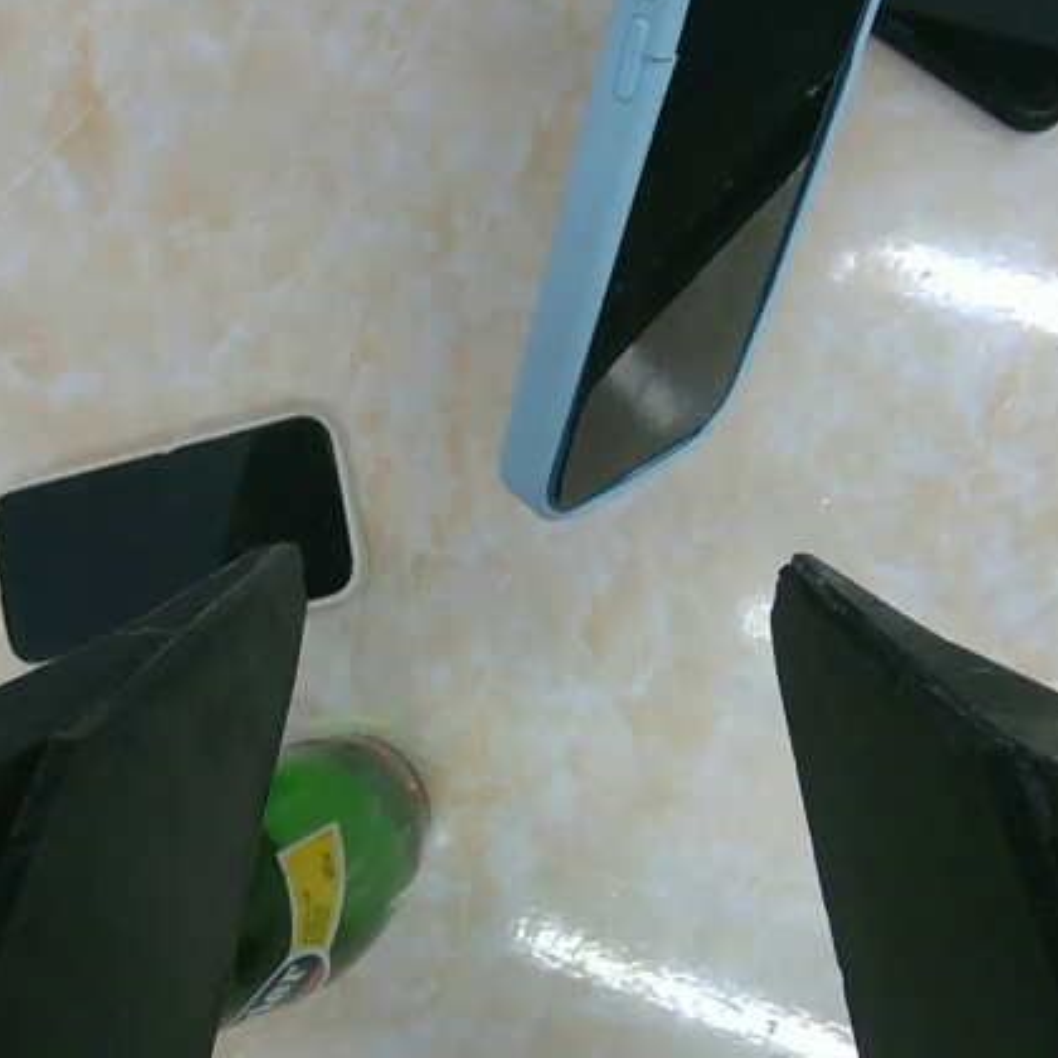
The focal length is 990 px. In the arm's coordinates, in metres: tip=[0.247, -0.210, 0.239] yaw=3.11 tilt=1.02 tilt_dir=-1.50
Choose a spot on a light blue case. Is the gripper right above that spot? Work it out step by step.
Light blue case: at (615, 139)
Going straight down, the gripper lands at: (633, 587)
Gap right in the image ≈ 0.015 m
Gap up in the image ≈ 0.065 m
Image right, in the arm's axes = (cos(yaw), sin(yaw)) = (cos(3.11), sin(3.11)) = (-1.000, 0.032)
Image up, in the arm's axes = (-sin(yaw), cos(yaw)) = (-0.032, -1.000)
Move = gap right * image right + gap up * image up = 0.015 * (-1.000, 0.032) + 0.065 * (-0.032, -1.000) = (-0.017, -0.065) m
Target = tip + move = (0.247, -0.210) + (-0.017, -0.065) = (0.230, -0.275) m
Length of the move = sqrt((-0.017)^2 + (-0.065)^2) = 0.067 m
Lined up (within 0.02 m)? 0.067 >= 0.02, so no
